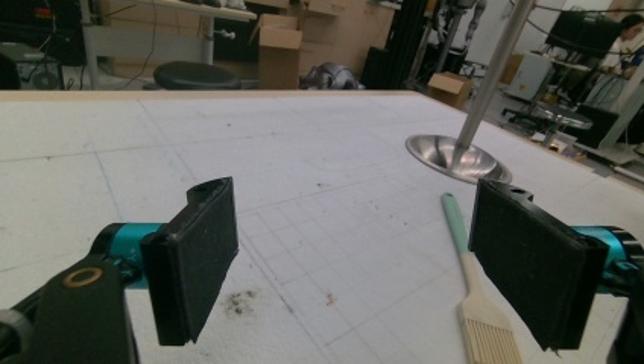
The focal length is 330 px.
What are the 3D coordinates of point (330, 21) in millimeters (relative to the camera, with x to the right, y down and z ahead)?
(84, -1393, 2883)

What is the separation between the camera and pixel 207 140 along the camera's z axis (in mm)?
356

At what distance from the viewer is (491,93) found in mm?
410

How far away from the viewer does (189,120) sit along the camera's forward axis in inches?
15.37

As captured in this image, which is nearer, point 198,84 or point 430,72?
point 198,84

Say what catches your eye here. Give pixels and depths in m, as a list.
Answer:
- brush [470,291]: 0.234 m

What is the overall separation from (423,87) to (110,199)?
364.6 cm

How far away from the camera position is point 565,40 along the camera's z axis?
2.877 metres

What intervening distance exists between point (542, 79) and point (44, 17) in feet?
13.959

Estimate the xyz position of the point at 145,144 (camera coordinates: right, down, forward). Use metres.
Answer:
(-0.172, -0.035, 0.320)

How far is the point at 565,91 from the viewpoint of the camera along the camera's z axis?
335.0 centimetres

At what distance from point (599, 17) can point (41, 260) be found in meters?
3.796

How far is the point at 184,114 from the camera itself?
40.2 centimetres

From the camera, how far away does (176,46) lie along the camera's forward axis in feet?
5.977

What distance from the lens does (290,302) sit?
197 millimetres

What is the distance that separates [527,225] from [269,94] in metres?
0.506

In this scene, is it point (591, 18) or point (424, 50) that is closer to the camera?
point (591, 18)
